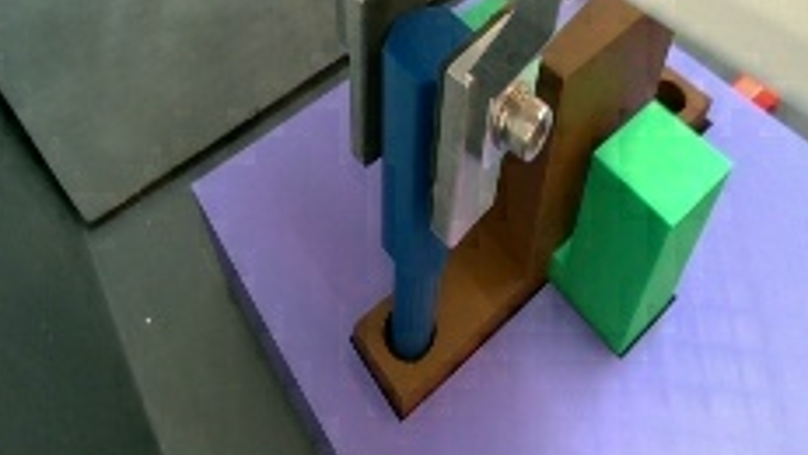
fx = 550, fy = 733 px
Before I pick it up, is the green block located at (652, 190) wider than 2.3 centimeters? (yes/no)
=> yes
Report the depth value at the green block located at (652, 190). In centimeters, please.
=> Looks like 16.5 centimeters.
